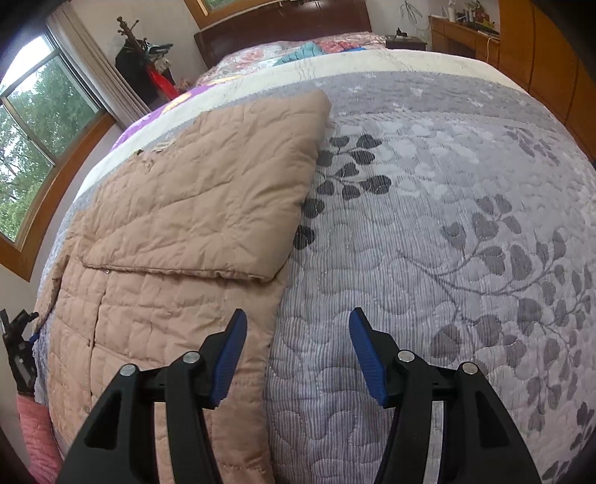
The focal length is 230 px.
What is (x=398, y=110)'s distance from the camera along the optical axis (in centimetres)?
20.5

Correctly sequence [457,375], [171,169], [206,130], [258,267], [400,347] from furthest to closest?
1. [206,130]
2. [171,169]
3. [258,267]
4. [400,347]
5. [457,375]

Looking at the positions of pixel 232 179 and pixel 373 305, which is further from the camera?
pixel 232 179

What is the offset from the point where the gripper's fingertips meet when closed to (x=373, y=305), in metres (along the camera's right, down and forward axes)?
(0.042, -0.007, -0.001)

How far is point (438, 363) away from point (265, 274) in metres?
0.12

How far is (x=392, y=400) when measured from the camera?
6.2 cm

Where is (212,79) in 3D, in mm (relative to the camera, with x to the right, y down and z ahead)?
(-770, -1553, 1487)

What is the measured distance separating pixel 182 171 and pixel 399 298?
0.24 meters

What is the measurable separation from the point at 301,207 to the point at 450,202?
11.3cm

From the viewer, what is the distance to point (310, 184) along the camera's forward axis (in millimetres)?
168

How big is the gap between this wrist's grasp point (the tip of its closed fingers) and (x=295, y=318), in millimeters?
11

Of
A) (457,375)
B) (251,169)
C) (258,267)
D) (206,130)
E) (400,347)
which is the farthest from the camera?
(206,130)

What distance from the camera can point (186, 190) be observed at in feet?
0.64

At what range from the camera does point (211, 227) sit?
163 mm

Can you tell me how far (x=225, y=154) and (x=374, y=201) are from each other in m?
0.14

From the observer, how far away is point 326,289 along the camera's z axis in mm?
142

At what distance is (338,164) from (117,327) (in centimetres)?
26.5

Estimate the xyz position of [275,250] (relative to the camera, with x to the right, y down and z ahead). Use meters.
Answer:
(-0.016, -0.003, 0.146)

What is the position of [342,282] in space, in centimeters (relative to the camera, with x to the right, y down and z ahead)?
(2.7, 1.7, 13.9)

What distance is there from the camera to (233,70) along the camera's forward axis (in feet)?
4.76

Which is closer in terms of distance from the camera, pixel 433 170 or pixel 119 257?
pixel 433 170

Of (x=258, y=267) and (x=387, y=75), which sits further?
(x=387, y=75)

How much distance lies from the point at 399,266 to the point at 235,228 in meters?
0.11

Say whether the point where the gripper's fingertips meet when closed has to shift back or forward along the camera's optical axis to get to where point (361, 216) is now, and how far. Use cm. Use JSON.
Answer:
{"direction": "forward", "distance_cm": 2.8}

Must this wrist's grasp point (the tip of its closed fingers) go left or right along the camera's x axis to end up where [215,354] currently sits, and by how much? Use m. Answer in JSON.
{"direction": "left", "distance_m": 0.034}

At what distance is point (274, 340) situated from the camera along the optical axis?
0.13m

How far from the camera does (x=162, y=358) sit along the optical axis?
14.0 centimetres
